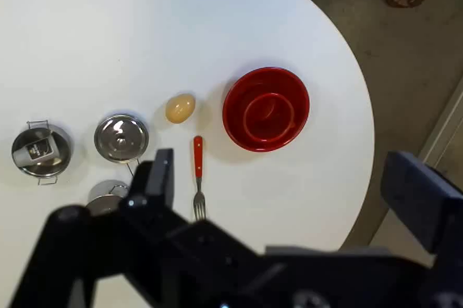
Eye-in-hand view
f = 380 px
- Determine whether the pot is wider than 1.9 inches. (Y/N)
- Y.
